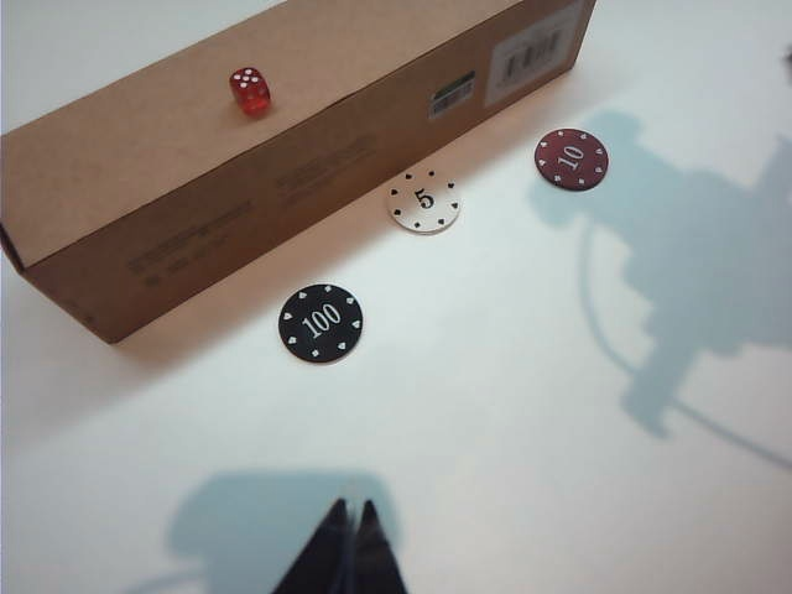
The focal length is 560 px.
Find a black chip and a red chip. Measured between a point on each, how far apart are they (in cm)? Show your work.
Black chip: at (319, 322), depth ≈ 25.8 cm
Red chip: at (569, 160), depth ≈ 30.0 cm
Gap across the image ≈ 15.3 cm
Depth gap = 30.0 − 25.8 = 4.2 cm
Straight-line distance = √(gap across the image² + depth gap²) = √(15.3² + 4.2²) = 15.9 cm
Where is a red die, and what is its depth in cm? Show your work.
Pixel: (250, 90)
Edges: (235, 99), (268, 85)
Size in the image = √((268 − 235)² + (99 − 85)²) = 36 px
Physical size ≈ 1.4 cm
Depth = focal length × physical size ÷ size in the image = 560 × 1.4 ÷ 36 = 21.8 cm
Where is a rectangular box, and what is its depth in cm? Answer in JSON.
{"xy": [224, 137], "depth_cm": 21.9}
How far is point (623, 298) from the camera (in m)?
0.27
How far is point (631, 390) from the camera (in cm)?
24.9
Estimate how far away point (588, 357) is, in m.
0.26
